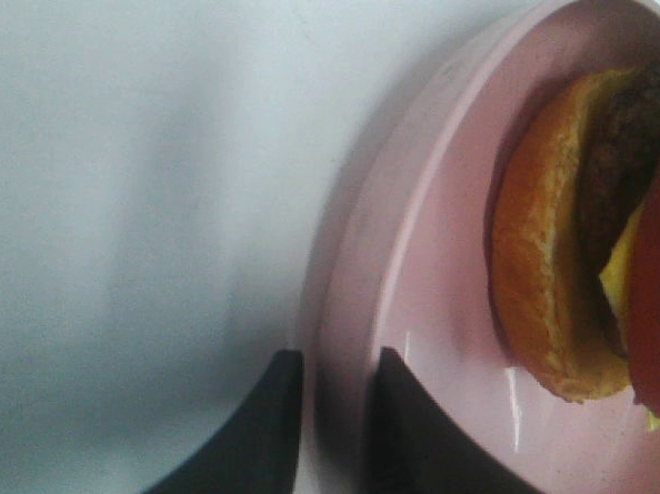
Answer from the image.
How much should the claw move across and up or down to aim at the burger at <590, 266>? I need it in cm. Just the number. Count right and down as positive. [7.3, -1.1]
What's the approach distance from the fingertips to the burger at <590, 266>? I need it in cm. Just the number. 4.1
8 centimeters forward along the gripper axis — would that still leave it short of the pink plate at <407, 282>? nope
how much do we shift the wrist sideways to center the fingers on the pink plate at <407, 282>
I need it in cm. Just the number. Use signs: + is right. 2.0
